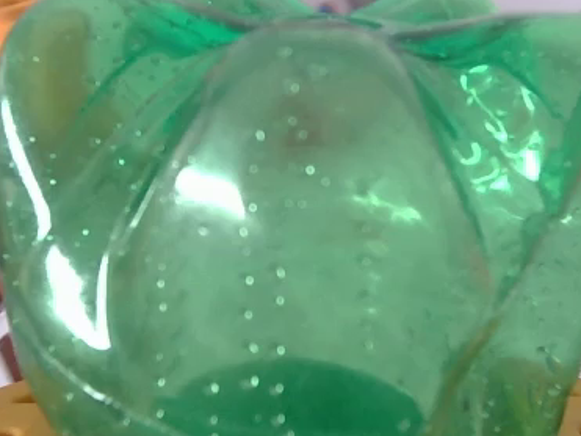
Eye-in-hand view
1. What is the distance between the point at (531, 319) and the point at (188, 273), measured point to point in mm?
about 36 mm
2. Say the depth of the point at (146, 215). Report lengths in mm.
about 63 mm
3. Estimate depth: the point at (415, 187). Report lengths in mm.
about 63 mm
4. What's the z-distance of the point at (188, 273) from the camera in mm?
about 61 mm
